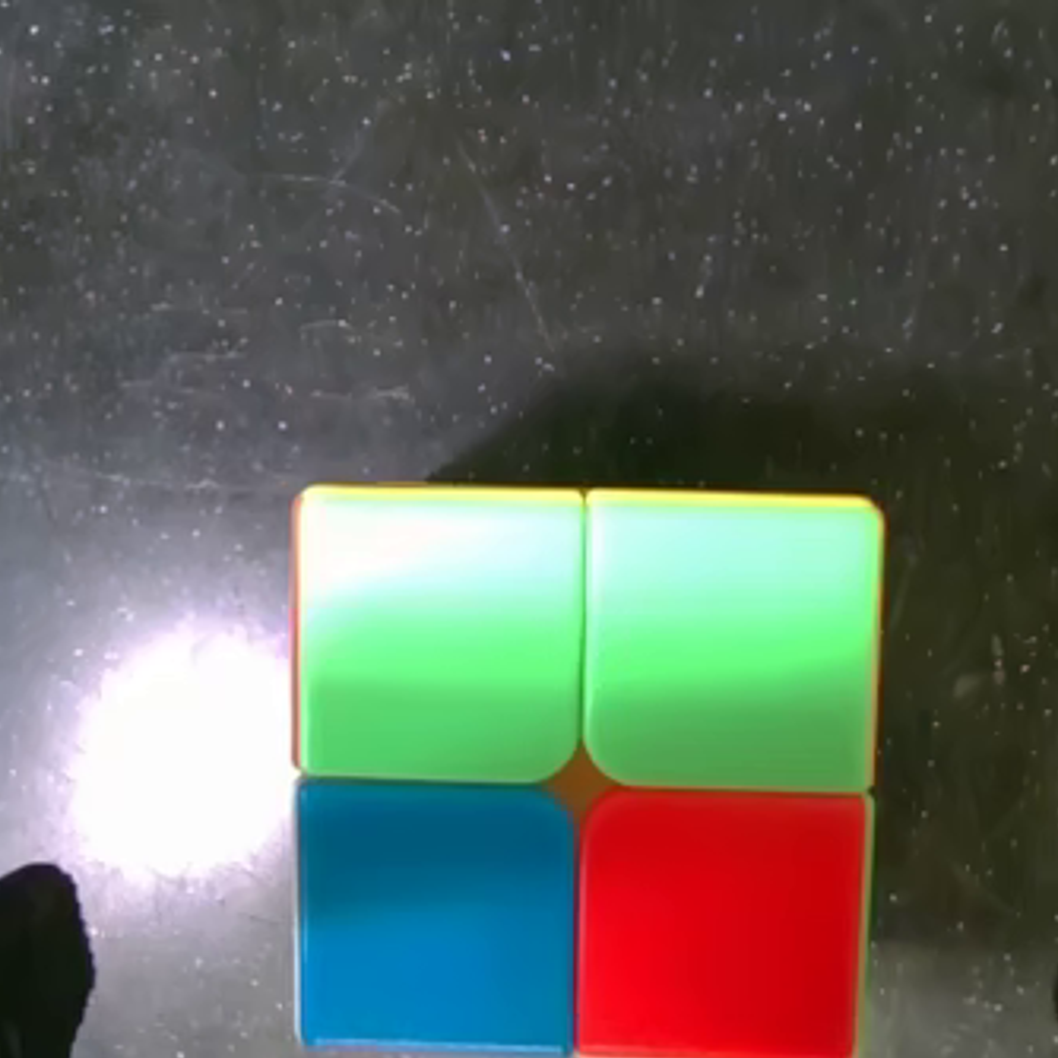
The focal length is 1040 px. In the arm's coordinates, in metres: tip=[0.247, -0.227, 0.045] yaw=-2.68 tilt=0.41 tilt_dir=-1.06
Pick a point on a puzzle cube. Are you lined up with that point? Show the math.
Puzzle cube: at (587, 771)
Spot straight below the gripper: (577, 898)
Error right in the picture ≈ 0.001 m
Error up in the picture ≈ 0.015 m
Picture right, in the arm's axes = (cos(yaw), sin(yaw)) = (cos(-2.68), sin(-2.68)) = (-0.895, -0.445)
Picture up, in the arm's axes = (-sin(yaw), cos(yaw)) = (0.445, -0.895)
Move = error right * picture right + error up * picture up = 0.001 * (-0.895, -0.445) + 0.015 * (0.445, -0.895) = (0.006, -0.014) m
Target = tip + move = (0.247, -0.227) + (0.006, -0.014) = (0.253, -0.241) m
Length of the move = sqrt(0.006^2 + (-0.014)^2) = 0.015 m
Lined up (within 0.02 m)? 0.015 < 0.02, so yes
